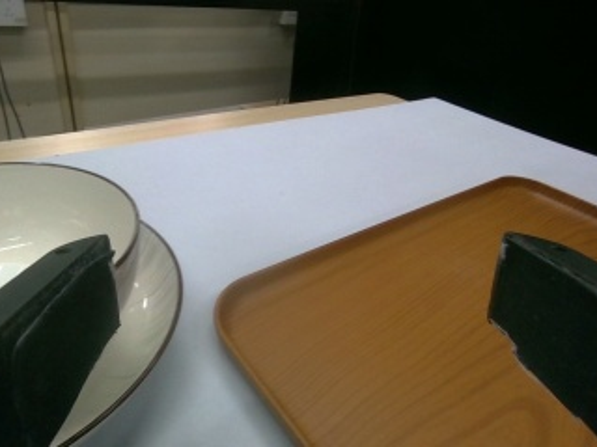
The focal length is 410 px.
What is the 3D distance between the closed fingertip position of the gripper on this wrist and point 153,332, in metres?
0.10

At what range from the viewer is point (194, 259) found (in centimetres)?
26.3

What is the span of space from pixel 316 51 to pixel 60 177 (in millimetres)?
1354

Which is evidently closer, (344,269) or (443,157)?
(344,269)

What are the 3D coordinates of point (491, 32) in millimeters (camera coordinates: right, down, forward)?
(553, -551, 1212)

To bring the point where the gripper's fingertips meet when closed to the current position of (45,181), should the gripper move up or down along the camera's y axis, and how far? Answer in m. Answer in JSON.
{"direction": "up", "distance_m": 0.029}

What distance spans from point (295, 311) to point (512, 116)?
123.8cm

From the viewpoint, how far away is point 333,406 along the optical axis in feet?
0.62

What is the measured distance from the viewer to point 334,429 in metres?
0.18

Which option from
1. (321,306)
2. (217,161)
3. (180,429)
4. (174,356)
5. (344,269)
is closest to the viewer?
(180,429)

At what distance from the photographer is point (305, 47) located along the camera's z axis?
54.69 inches

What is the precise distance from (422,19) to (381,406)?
4.674 feet

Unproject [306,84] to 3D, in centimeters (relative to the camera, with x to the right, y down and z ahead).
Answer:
(2.7, -50.2, 147.0)

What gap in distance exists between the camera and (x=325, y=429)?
0.586 feet

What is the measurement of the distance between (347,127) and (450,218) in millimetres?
216

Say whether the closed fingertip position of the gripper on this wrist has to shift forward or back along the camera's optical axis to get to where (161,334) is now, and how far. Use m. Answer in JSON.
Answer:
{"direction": "forward", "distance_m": 0.063}

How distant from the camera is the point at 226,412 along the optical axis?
180 millimetres

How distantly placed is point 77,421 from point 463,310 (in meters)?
0.22

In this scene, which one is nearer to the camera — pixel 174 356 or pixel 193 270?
pixel 174 356

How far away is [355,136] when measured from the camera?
0.50 m

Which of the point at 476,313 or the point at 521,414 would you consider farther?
the point at 476,313

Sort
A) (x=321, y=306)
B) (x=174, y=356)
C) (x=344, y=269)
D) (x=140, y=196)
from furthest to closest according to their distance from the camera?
(x=140, y=196) → (x=344, y=269) → (x=321, y=306) → (x=174, y=356)

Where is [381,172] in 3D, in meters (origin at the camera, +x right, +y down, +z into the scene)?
(0.084, -0.053, 0.424)

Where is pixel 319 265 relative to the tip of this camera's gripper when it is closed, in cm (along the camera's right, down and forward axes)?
(1.4, 2.0, 15.9)

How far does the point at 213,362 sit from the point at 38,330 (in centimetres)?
15.0

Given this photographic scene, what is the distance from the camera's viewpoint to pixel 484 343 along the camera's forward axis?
9.42 inches

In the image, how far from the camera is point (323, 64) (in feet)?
4.74
